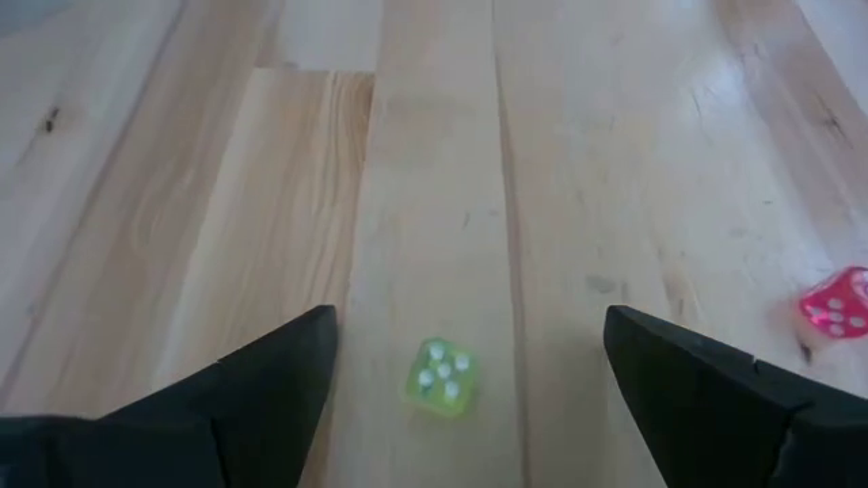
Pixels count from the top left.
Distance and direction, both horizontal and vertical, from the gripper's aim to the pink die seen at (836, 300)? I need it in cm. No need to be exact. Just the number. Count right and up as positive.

(9, 0)

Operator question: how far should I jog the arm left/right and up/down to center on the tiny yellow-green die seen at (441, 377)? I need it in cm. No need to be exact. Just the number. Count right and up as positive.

(-1, -1)

